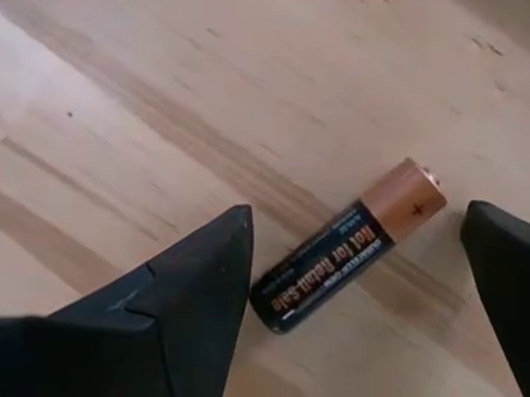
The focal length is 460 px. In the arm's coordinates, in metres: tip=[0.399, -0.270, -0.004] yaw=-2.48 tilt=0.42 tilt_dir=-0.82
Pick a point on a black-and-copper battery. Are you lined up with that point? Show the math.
Black-and-copper battery: pixel (346, 248)
Where the gripper would land: (367, 224)
Error right in the picture: about -0.004 m
Error up in the picture: about -0.004 m
Picture right, in the arm's axes = (cos(yaw), sin(yaw)) = (cos(-2.48), sin(-2.48)) = (-0.789, -0.614)
Picture up, in the arm's axes = (-sin(yaw), cos(yaw)) = (0.614, -0.789)
Move = error right * picture right + error up * picture up = -0.004 * (-0.789, -0.614) + (-0.004) * (0.614, -0.789) = (0.001, 0.006) m
Goal = tip + move = (0.399, -0.270) + (0.001, 0.006) = (0.400, -0.264) m
Distance to move = sqrt(0.001^2 + 0.006^2) = 0.006 m
Lined up (within 0.02 m)? 0.006 < 0.02, so yes
